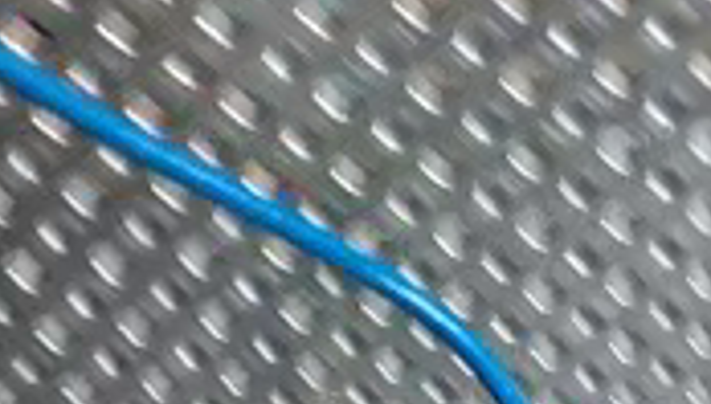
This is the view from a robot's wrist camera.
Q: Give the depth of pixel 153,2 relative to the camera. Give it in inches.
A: ~10.3 inches
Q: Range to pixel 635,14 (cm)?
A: ~25.3 centimeters
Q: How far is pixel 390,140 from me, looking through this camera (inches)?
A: ~11.0 inches
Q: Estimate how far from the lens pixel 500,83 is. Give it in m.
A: ~0.265 meters
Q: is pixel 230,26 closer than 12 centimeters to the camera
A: no
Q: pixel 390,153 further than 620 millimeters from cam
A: no
